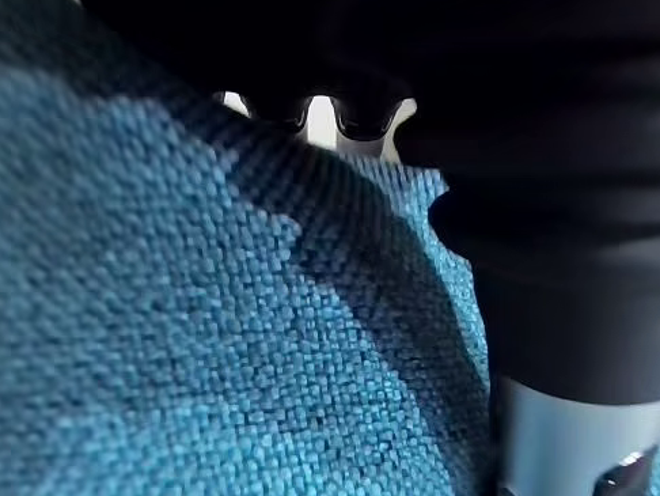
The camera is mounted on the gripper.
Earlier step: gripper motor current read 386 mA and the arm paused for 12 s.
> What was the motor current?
The gripper motor current was 386 mA.
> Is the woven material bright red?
No, the woven material is blue.
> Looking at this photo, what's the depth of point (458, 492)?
About 8.6 cm.
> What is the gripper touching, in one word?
Fabric
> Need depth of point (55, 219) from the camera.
About 9.6 cm.
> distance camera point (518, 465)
About 7.4 cm.
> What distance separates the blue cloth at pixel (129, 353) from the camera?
About 9.1 cm.
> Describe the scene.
A close-up view shows blue woven material filling much of the left and lower part of the photo, with a dark shadow across it. Dark, ridged parts cover the top and right, with a pale or shiny section at the lower right. Small bright gaps show between rounded dark shapes near the top.
